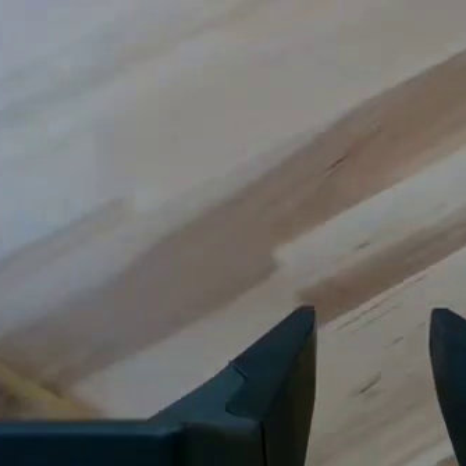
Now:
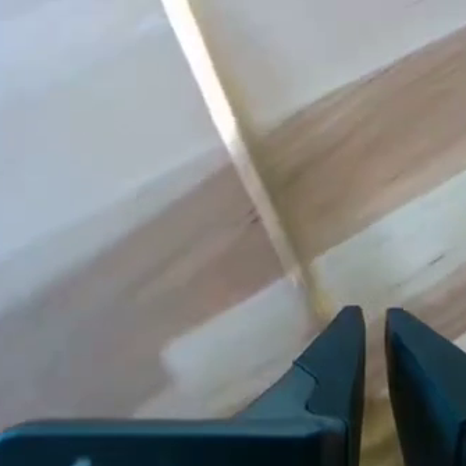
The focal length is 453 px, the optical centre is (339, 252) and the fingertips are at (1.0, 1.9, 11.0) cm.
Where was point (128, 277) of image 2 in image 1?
[255, 207]
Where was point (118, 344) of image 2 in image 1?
[248, 245]
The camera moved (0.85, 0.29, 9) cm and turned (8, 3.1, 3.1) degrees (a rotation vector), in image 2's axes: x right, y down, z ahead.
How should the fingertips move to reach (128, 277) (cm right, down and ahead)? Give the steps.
Same point in image 1: (255, 207)
Lens distortion: small
With the camera's turn undone = (255, 207) rotated by (-8, -3.1, -3.1) degrees = (229, 276)
Parallax in x = 229 - 128 = 101 px
Pixels from centre = 229 - 339 = -110 px
Depth = (focal length · move right - pixels from centre · move ahead) / parallax = (453 · 0.85 - (-110) · 9) / 101 = (385.05 - (-990)) / 101 = 1375.05 / 101 = 13.6 cm
Right of the camera = (x - centre x) · depth / focal length = (128 - 339) · 13.6 / 453 = -6.3 cm
Down from the camera = (y - centre y) · depth / focal length = (277 - 252) · 13.6 / 453 = 0.8 cm
From the fingertips = (right, down, depth) - fingertips = (-6.3, 0.8, 13.6) - (1.0, 1.9, 11.0) = (-7.3, -1.1, 2.6) cm
Would closing now pinch that exact spot? no
